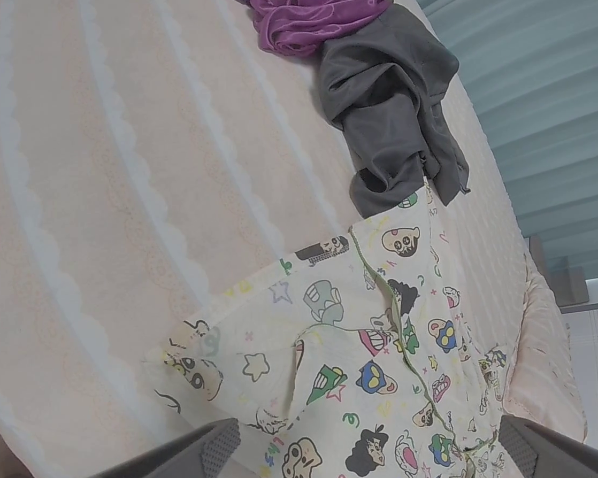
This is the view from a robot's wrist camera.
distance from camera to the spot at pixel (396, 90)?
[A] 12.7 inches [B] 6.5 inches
[A] 12.7 inches
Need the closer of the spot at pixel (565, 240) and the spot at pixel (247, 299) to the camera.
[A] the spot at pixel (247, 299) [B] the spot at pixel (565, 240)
[A] the spot at pixel (247, 299)
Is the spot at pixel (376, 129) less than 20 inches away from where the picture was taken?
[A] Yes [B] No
[A] Yes
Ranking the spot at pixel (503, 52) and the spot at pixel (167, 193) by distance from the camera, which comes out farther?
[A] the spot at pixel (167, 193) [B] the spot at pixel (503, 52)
[B] the spot at pixel (503, 52)
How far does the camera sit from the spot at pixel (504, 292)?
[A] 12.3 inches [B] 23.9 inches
[B] 23.9 inches
